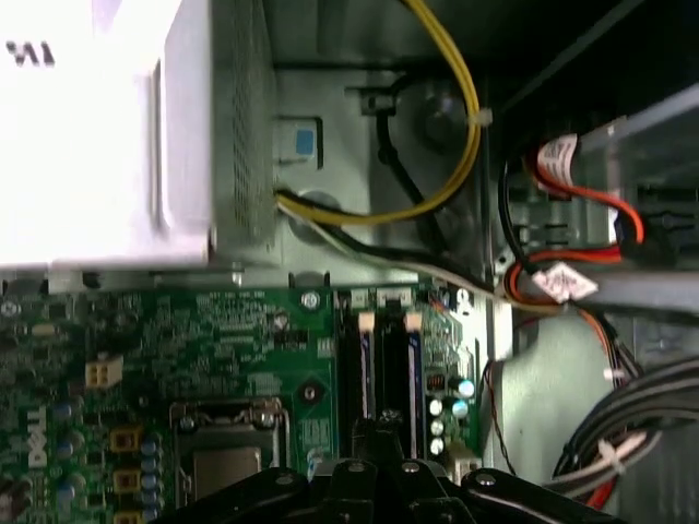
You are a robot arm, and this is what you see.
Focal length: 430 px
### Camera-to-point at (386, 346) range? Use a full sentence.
In camera coordinates, the point at (386, 346) has a depth of 19.5 cm.

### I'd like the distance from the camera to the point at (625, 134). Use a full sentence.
In this image, the depth of the point at (625, 134) is roughly 13.2 cm.

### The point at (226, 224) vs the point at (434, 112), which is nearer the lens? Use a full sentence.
Comparing how far the point at (226, 224) and the point at (434, 112) are from the camera, the nearer is the point at (226, 224).

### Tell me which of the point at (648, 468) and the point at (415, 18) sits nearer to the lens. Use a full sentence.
From the camera's viewpoint, the closer of the point at (648, 468) and the point at (415, 18) is the point at (415, 18).

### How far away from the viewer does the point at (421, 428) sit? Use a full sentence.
The point at (421, 428) sits 19.6 cm from the camera.

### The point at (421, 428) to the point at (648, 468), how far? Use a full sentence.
Between the point at (421, 428) and the point at (648, 468), the distance is 14.4 cm.

